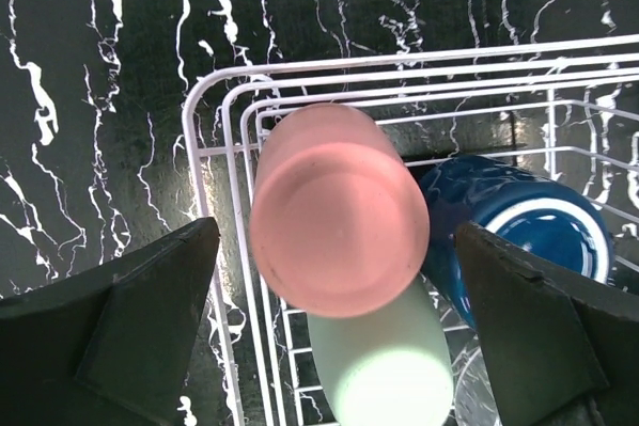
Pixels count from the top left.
If horizontal pixel positions are counted from the image's right edge, is the blue cup at <538, 214>'s value larger or smaller than the gripper's?
=> smaller
When the pink cup at <340, 222> is pulled away from the blue cup at <538, 214>, which side of the pink cup at <340, 222> goes first, right or left?
=> left
